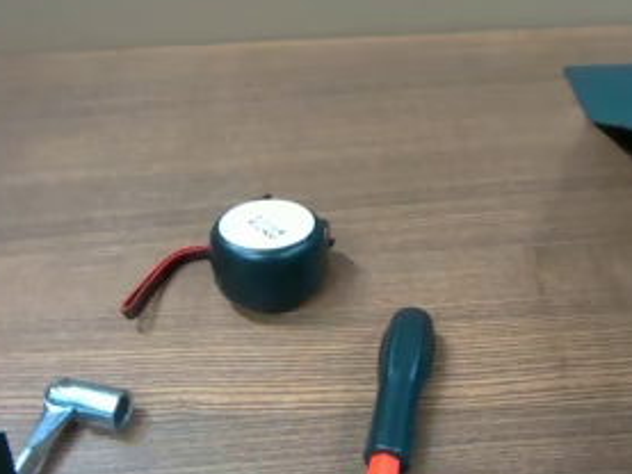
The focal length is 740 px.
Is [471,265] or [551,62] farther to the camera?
[551,62]

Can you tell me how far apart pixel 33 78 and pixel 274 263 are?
35.2 centimetres

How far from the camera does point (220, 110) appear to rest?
52.3 centimetres

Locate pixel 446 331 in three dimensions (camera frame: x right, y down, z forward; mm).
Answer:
(60, 43, 337)

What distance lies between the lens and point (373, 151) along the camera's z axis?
18.22 inches

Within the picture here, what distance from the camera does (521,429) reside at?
0.29m

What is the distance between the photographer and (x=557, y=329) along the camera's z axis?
1.088ft

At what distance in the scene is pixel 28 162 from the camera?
48.7cm

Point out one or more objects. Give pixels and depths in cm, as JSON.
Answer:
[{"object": "metal socket wrench", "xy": [76, 411], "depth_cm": 30.8}, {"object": "round black tape measure", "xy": [268, 254], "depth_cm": 33.2}, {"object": "screwdriver", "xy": [400, 388], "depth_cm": 29.2}]

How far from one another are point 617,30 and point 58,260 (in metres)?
0.46

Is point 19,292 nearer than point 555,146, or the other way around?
point 19,292

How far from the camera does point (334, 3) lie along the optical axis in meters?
0.59

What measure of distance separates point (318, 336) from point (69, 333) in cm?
11.8

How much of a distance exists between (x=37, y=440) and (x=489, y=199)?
25.5 cm

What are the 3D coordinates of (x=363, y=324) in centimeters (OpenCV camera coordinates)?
(2.3, 4.0, 34.6)

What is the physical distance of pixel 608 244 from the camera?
1.226ft

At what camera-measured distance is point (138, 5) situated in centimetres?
60.1

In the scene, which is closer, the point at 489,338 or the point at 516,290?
the point at 489,338
